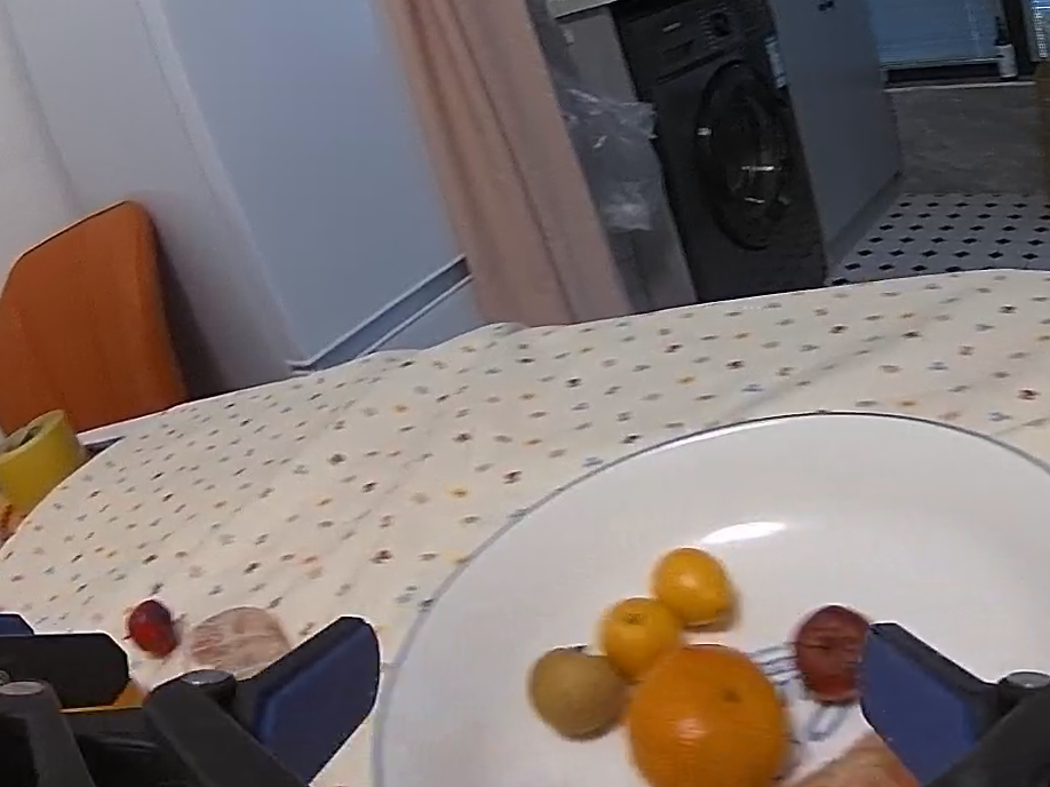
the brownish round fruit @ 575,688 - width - 2.6 centimetres
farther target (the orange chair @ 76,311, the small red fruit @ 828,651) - The orange chair
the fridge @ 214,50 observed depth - 90.4 centimetres
